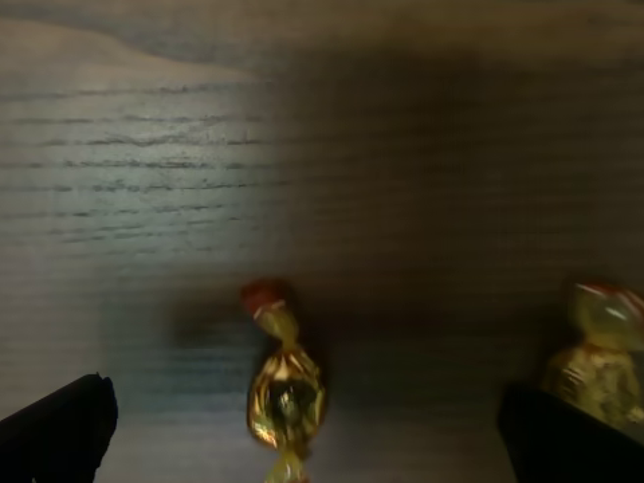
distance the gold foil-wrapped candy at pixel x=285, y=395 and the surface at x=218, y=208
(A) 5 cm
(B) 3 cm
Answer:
A
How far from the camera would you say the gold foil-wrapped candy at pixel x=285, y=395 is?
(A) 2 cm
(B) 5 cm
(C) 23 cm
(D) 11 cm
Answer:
D
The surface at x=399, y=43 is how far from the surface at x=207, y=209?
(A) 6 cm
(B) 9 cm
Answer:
A
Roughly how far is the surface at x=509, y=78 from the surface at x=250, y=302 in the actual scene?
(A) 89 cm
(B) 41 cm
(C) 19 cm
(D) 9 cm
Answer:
D
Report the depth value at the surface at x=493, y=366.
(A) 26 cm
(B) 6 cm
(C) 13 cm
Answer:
C
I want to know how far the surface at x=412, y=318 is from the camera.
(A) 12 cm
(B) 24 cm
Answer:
A
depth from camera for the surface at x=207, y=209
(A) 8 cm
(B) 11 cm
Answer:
B
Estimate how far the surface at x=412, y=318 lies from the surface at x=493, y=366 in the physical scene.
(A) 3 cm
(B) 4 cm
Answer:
A
